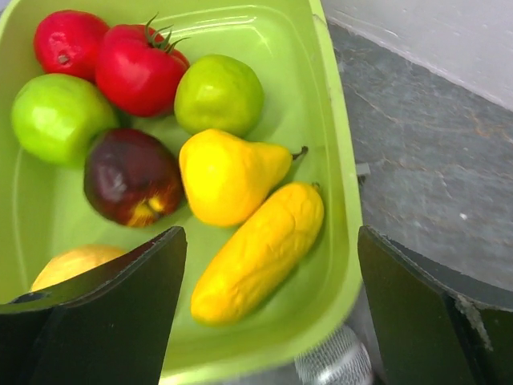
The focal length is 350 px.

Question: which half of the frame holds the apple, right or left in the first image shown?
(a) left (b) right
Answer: (a)

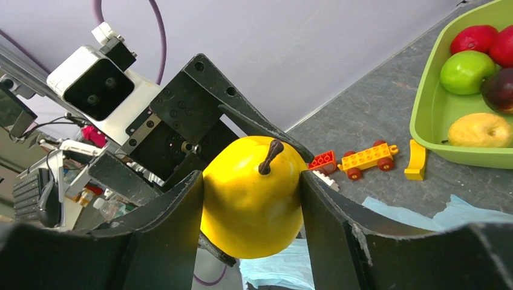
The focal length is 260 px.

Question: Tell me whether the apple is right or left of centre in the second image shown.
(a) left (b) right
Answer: (b)

